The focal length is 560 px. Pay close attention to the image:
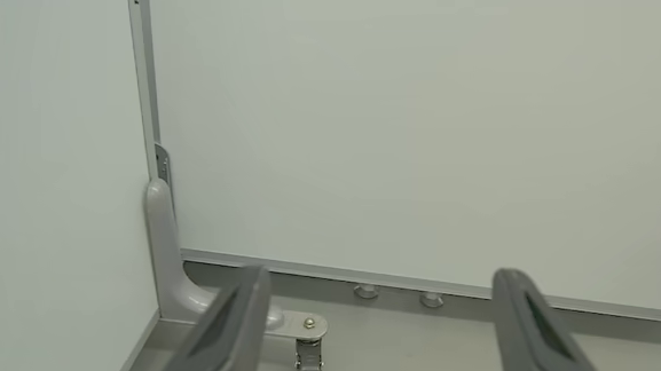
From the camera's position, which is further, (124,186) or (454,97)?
(454,97)

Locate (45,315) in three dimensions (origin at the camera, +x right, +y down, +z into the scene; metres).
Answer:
(-0.205, 0.094, 0.404)

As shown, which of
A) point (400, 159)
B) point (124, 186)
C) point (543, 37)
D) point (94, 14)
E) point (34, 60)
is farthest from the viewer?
point (400, 159)

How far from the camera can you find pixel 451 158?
2.125 ft

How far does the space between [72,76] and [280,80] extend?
24.5 centimetres

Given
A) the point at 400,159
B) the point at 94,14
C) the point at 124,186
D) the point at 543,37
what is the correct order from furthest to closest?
the point at 400,159, the point at 543,37, the point at 124,186, the point at 94,14

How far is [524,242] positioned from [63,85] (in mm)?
530

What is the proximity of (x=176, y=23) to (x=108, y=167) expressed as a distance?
0.644 feet

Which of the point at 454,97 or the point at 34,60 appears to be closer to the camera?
the point at 34,60

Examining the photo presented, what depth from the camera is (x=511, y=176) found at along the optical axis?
0.65m

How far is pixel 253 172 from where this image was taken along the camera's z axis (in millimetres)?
673

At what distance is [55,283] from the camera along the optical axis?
41.4 cm

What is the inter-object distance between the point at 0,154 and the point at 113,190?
0.15 m

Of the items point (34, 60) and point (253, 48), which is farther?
point (253, 48)

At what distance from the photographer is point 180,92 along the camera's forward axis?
637 mm

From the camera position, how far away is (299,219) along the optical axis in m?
0.70

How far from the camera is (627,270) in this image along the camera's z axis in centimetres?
69.4

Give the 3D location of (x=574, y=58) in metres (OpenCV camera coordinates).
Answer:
(0.255, -0.132, 0.588)

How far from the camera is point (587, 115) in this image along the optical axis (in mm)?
612

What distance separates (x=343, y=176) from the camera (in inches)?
26.26

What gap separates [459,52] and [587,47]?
0.13 meters

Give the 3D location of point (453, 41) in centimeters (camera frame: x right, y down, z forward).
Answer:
(12.7, -14.6, 59.1)

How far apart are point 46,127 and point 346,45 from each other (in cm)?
31.4
